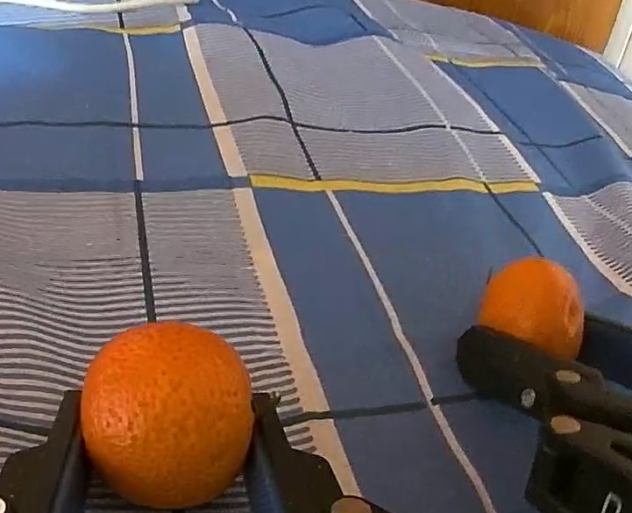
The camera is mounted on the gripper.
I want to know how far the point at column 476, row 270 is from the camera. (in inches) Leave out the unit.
8
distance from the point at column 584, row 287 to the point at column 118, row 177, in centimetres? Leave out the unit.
21
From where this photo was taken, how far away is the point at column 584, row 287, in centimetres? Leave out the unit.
22
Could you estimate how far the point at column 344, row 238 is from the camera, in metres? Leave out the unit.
0.21
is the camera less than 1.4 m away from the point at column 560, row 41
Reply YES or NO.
YES.
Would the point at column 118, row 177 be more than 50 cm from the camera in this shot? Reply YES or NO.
NO.
